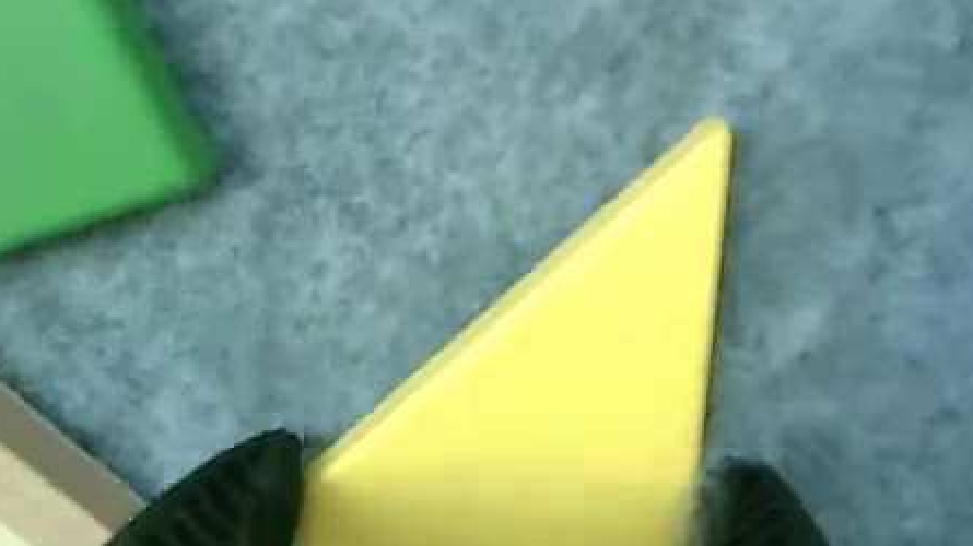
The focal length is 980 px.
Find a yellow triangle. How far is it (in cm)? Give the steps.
Pixel: (503, 514)
Edge pixels: (358, 427), (697, 464)
Apparent size = √((697 − 358)² + (464 − 427)²) = 341 px
True size ≈ 3.8 cm
Depth = focal length × true size / apparent size = 980 × 3.8 / 341 = 10.9 cm
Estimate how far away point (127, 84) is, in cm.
9.5
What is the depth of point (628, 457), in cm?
11.0
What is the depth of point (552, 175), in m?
0.109
